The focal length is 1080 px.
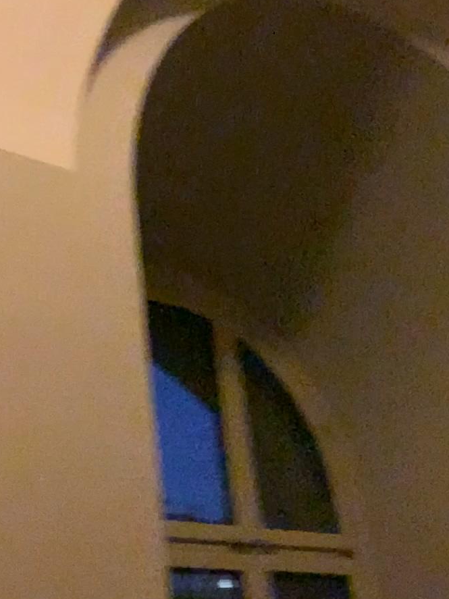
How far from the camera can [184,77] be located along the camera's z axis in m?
3.48

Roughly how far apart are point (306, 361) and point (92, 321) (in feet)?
8.23

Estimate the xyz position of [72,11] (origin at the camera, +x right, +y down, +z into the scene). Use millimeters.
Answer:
(-354, -670, 2506)

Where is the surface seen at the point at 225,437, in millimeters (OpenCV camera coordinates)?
(5, 539, 4312)

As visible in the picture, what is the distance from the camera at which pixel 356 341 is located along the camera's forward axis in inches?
178

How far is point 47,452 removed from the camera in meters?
2.01

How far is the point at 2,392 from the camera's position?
2.01 m

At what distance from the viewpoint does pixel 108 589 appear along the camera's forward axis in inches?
76.9

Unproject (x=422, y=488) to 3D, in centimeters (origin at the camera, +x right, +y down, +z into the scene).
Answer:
(79, 75, 431)

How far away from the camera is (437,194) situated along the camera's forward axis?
4.13m

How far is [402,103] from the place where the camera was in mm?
3930

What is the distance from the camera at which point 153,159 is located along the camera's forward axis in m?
3.86

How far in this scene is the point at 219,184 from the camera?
4124 mm
